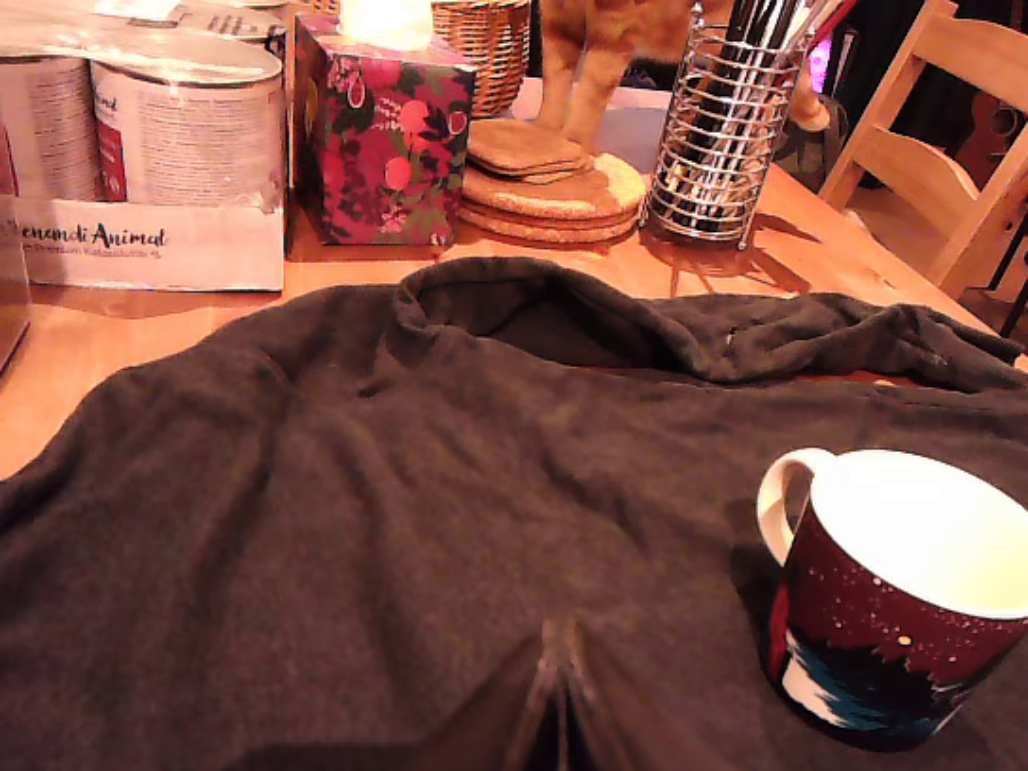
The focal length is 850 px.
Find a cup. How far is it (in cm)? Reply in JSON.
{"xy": [906, 590], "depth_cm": 25.9}
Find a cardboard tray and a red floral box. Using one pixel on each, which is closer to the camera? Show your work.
Cardboard tray: at (140, 250), depth ≈ 47.8 cm
Red floral box: at (386, 146), depth ≈ 54.1 cm
Comparison: 47.8 < 54.1
Closer to the camera: cardboard tray
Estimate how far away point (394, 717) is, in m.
0.28
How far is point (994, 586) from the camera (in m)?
0.29
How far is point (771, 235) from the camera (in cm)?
73.1
